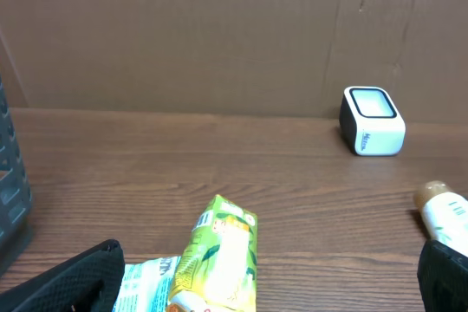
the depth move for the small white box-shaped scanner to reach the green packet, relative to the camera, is closer
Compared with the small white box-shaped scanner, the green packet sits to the left in the photo.
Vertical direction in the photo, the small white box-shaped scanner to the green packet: down.
